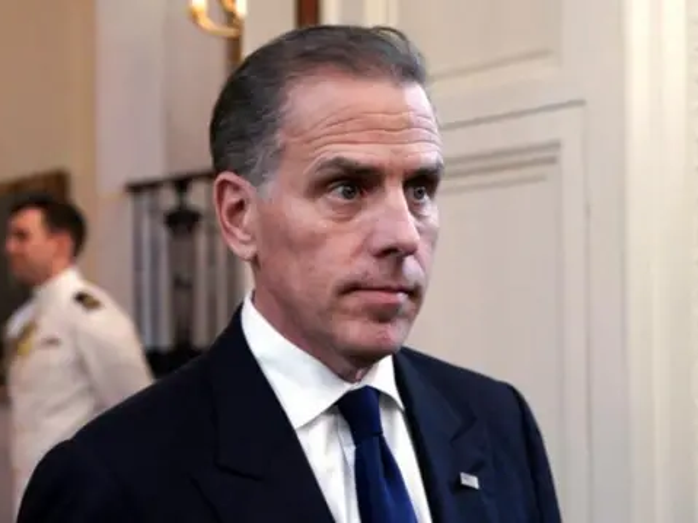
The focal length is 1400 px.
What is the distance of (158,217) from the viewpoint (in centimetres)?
548

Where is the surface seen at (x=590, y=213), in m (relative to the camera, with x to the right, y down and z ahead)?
(0.37, -0.07, 2.14)

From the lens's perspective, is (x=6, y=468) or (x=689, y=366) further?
(x=6, y=468)

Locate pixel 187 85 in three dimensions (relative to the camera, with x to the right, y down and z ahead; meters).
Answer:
(-0.64, -0.70, 5.52)

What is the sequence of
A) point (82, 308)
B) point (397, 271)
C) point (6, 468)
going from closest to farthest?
point (397, 271) → point (82, 308) → point (6, 468)

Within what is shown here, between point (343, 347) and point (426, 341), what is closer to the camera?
point (343, 347)

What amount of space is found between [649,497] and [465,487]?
769 millimetres

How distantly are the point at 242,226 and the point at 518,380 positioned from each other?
106 centimetres

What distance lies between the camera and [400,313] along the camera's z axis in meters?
1.25

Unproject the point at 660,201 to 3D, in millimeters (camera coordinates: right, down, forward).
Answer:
(460, -88, 2080)

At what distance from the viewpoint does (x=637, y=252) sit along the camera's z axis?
6.80 ft

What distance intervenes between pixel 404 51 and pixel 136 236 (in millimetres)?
4395

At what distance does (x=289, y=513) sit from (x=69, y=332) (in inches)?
107

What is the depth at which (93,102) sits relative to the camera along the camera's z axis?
19.6 feet

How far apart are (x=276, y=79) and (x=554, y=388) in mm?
1085

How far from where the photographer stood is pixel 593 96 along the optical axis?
2.13 m

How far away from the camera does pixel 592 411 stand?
214 cm

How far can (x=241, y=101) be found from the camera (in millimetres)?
1306

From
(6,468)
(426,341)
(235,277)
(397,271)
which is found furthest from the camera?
(6,468)

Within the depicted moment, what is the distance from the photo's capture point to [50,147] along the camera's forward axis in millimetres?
6197

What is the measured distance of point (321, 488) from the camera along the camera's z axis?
1.29m

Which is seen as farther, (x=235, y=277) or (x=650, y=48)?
(x=235, y=277)

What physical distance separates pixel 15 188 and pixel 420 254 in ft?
17.7
